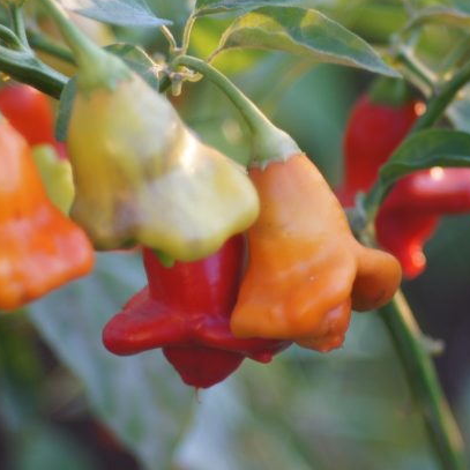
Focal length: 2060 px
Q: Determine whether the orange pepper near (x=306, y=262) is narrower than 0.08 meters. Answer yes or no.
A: yes
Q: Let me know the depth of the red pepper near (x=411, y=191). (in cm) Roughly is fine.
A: Somewhere near 64 centimeters.
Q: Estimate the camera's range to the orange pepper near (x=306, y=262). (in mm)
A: 508 millimeters, roughly.
